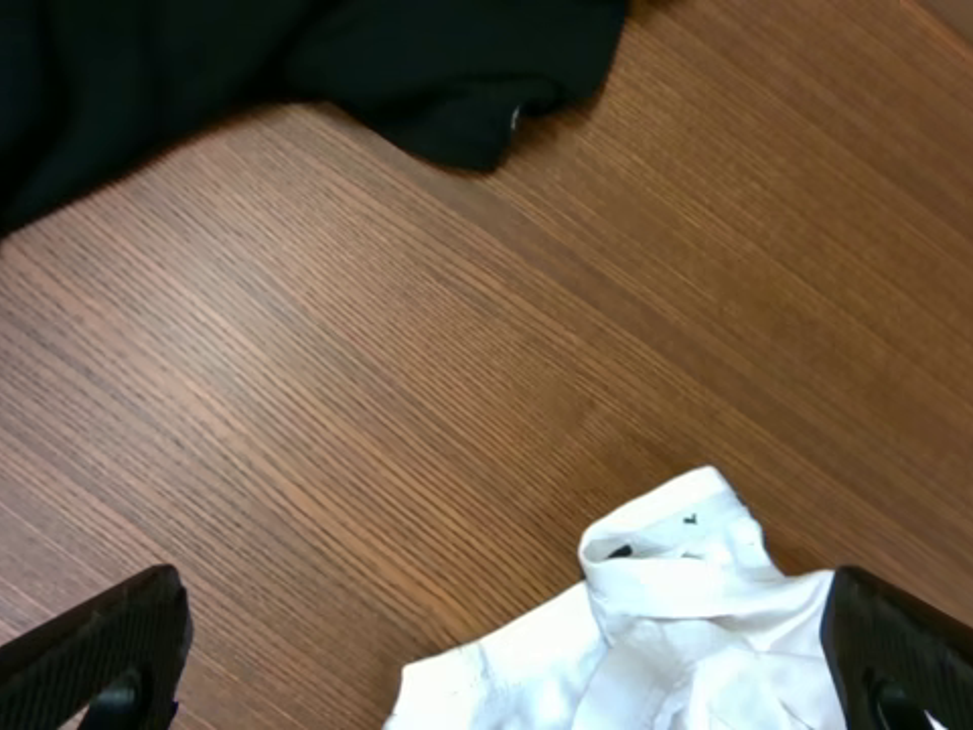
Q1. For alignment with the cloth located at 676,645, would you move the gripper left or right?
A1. right

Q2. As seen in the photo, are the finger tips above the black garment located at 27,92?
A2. no

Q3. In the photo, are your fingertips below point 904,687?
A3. no

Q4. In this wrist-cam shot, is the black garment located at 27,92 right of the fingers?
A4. no

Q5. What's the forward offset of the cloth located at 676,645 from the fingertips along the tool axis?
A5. 8.0cm

